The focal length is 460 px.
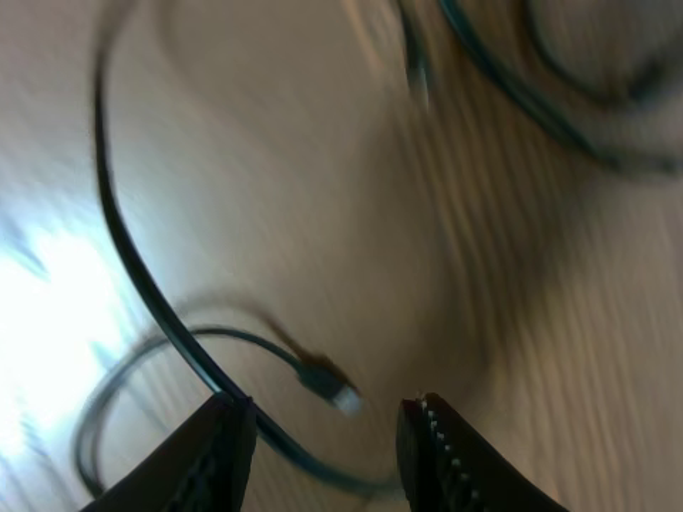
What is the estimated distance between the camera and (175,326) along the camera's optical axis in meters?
0.24

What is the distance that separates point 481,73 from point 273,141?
0.12m

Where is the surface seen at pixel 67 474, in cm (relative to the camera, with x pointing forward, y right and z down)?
(24.9, -15.2, 12.1)

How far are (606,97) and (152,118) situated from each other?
24.7 cm

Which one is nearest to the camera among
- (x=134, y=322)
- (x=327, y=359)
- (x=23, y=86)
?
(x=23, y=86)

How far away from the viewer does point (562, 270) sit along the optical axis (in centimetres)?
28.4

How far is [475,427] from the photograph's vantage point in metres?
0.30

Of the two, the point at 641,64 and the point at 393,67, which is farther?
the point at 641,64

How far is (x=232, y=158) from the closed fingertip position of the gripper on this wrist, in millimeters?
167

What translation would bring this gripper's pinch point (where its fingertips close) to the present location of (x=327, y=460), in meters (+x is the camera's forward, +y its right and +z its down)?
(0.184, -0.005, 0.090)

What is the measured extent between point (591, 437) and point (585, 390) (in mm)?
38

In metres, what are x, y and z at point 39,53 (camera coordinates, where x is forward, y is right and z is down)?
(0.204, -0.138, -0.092)

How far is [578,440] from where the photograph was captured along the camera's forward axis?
1.037 ft

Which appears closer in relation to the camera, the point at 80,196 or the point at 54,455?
the point at 80,196

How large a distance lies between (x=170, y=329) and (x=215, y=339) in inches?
0.96

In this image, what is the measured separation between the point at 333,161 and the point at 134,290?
0.12 metres

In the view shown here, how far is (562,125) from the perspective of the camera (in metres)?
0.26

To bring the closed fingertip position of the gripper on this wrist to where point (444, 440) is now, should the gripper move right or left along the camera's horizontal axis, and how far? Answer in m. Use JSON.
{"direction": "right", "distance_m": 0.022}

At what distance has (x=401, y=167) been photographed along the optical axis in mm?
250

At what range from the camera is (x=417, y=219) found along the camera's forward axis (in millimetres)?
258

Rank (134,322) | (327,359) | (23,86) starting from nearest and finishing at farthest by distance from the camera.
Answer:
(23,86)
(134,322)
(327,359)

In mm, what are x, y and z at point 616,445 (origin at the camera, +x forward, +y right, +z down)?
(324, 191, 132)

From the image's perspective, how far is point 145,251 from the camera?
232mm

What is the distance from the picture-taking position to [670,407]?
0.33 metres

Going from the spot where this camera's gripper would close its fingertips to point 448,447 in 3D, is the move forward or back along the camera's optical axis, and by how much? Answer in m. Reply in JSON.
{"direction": "back", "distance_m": 0.018}

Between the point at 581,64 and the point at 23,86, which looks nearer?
the point at 23,86

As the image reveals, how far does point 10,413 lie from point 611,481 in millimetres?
385
